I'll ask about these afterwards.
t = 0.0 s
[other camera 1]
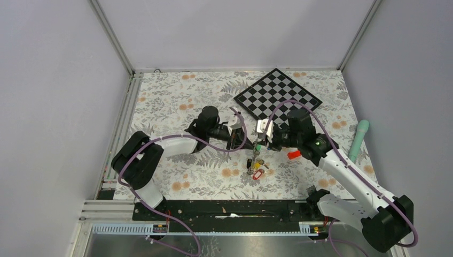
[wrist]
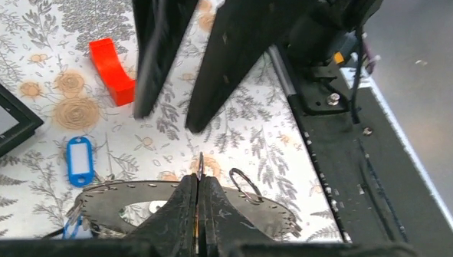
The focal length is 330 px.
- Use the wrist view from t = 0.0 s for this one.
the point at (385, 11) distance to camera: 56 centimetres
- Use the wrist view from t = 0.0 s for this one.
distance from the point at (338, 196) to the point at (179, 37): 28 centimetres
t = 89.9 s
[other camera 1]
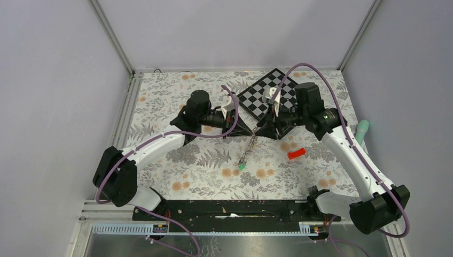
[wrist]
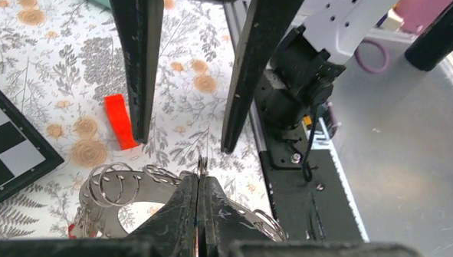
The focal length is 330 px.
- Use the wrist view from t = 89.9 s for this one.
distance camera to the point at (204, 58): 58 centimetres
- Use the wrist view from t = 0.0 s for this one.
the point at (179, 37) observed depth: 11 centimetres
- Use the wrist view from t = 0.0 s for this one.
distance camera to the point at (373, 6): 34 centimetres
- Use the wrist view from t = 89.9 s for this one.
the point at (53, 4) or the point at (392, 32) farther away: the point at (392, 32)
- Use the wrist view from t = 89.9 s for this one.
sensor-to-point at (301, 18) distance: 74 centimetres
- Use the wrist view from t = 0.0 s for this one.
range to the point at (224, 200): 11 centimetres
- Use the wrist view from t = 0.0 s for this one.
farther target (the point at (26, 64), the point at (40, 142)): the point at (26, 64)
